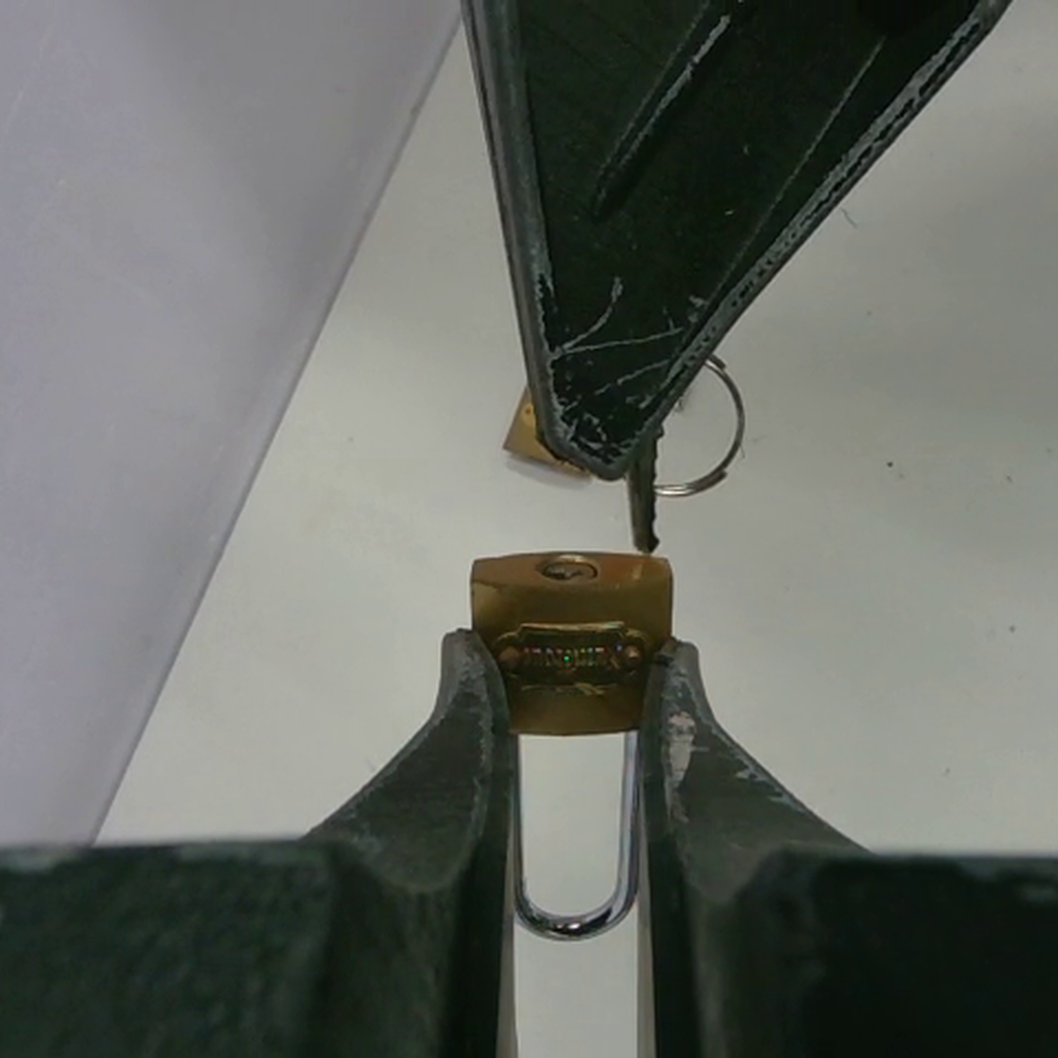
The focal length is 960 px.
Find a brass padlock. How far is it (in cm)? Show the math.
Location: (569, 611)
Opposite edges: (488, 644), (664, 644)
Apparent size = 664 - 488 = 176 px
Actual size ~ 2.5 cm
Distance = focal length * actual size / apparent size = 960 * 2.5 / 176 = 13.6 cm
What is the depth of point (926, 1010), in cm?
3.0
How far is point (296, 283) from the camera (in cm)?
74.9
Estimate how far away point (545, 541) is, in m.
0.573
